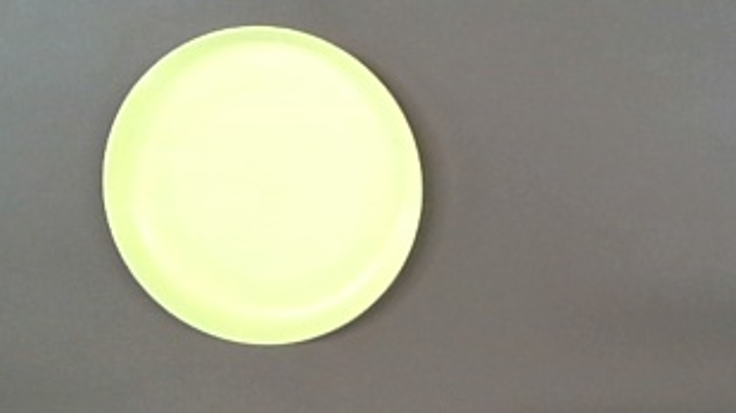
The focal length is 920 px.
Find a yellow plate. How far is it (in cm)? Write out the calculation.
Position in the image: (259, 157)
Endpoints: (103, 185), (421, 185)
Size in pixels = 421 - 103 = 318 px
True size ≈ 18.5 cm
Distance from the camera = focal length · true size / size in pixels = 920 · 18.5 / 318 = 53.5 cm
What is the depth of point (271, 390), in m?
0.57
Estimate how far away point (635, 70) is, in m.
0.53
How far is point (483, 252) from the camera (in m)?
0.55
